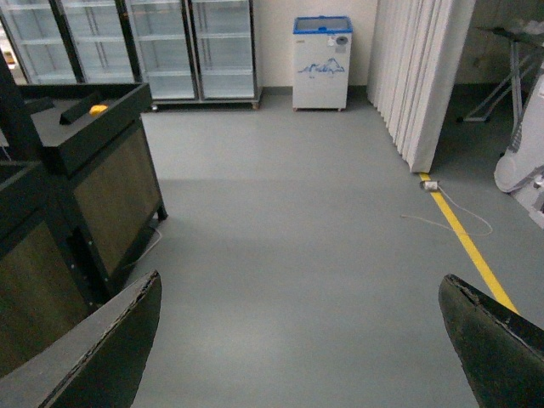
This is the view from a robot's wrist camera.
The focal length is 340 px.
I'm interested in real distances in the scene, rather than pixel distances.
The spot at (x=155, y=287) lies at a distance from the spot at (x=452, y=295) of about 0.083 m.
The range from the camera to the spot at (x=92, y=327) is 0.074 m.
The Euclidean distance from the spot at (x=14, y=238) to the spot at (x=505, y=379) measures 1.017 m.
